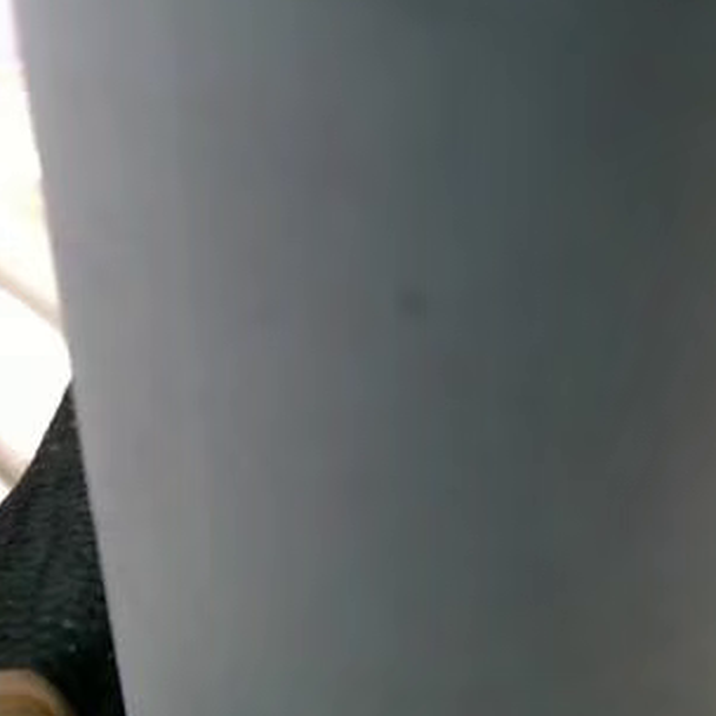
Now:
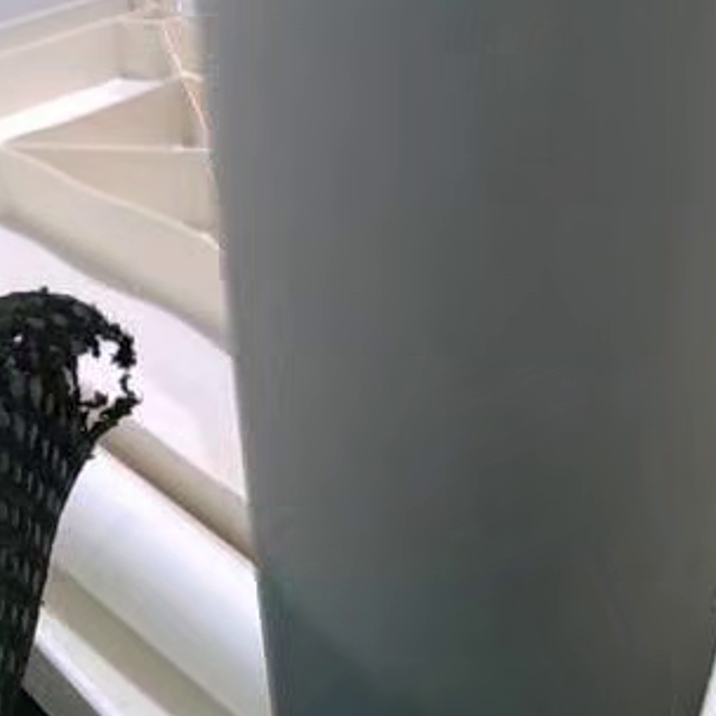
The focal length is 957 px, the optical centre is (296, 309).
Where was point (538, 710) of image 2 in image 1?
out of view
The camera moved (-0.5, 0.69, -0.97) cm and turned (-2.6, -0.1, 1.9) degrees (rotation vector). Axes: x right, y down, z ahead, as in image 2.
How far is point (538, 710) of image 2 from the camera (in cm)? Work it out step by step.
Same point in image 1: out of view, so can't triangulate
Depth by eye ≈ 6.5 cm
